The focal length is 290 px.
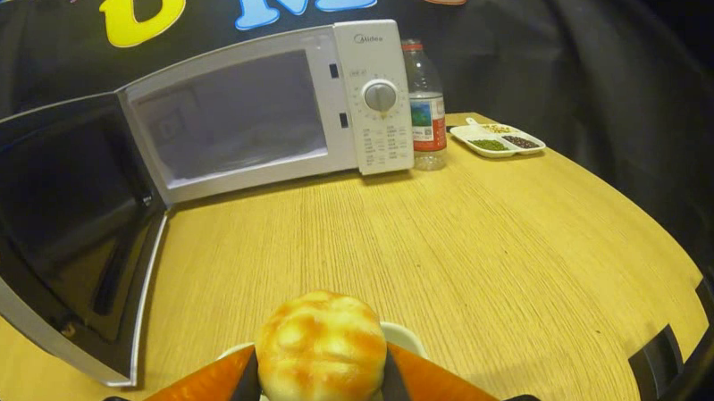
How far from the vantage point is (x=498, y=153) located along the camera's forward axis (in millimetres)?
427

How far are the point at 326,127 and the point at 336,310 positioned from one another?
29.9 centimetres

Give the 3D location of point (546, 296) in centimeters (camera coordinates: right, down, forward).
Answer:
(16.4, 8.4, 19.8)

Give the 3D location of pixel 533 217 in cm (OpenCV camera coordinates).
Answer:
(20.1, 1.5, 29.1)

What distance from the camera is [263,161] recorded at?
1.330 ft

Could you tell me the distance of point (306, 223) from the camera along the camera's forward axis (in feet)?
1.068

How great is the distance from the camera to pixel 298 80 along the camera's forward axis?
0.341m

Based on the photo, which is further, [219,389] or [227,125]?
[227,125]

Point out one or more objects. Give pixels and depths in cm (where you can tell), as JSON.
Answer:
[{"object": "wooden table", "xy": [457, 259], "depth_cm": 25.2}, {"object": "round golden bread bun", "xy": [321, 353], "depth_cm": 10.2}, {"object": "small white tray", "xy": [497, 141], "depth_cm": 47.1}, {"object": "plastic water bottle", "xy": [427, 107]}, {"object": "white microwave", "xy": [379, 98], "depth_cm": 32.5}]

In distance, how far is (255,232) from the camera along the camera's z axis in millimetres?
320

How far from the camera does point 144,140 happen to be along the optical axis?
1.078 feet

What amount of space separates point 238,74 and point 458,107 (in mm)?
576

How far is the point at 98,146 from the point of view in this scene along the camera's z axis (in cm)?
23.3

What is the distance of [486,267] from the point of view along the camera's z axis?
238mm

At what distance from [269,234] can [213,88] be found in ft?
0.754

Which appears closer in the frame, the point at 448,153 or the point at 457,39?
the point at 448,153

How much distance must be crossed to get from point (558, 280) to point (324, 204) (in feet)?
0.915
